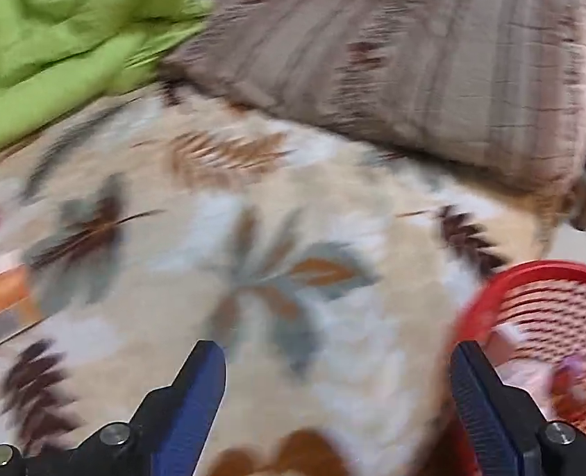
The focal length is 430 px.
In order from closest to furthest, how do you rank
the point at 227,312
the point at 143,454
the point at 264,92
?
the point at 143,454
the point at 227,312
the point at 264,92

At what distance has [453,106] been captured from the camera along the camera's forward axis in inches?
16.41

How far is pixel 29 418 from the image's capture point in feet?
0.723

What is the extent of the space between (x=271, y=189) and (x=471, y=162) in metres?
0.212

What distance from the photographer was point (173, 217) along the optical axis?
1.245 feet

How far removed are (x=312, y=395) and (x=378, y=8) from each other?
518mm

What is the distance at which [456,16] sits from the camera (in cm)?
44.7

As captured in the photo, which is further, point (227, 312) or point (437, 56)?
point (437, 56)

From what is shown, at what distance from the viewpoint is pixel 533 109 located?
1.224 ft

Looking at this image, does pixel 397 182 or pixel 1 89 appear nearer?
pixel 397 182

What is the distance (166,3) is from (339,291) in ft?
1.659

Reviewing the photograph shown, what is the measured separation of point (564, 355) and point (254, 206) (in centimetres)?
33.5

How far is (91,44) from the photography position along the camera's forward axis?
526mm

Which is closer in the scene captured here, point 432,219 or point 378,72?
point 432,219

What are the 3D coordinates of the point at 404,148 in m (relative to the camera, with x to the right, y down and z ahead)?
(0.126, -0.103, 0.470)

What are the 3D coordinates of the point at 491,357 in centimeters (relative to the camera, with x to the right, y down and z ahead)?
(16.7, 10.3, 32.5)

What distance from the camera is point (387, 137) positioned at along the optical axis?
0.464 meters

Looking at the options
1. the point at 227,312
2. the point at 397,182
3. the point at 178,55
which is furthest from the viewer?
the point at 178,55

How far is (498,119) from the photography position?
389 millimetres

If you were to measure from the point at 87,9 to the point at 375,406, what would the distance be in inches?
23.60

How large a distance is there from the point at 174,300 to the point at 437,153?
0.311 meters

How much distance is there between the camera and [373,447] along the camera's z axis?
0.778 feet

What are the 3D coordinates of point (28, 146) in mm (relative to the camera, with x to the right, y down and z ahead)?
(-348, -117, 471)
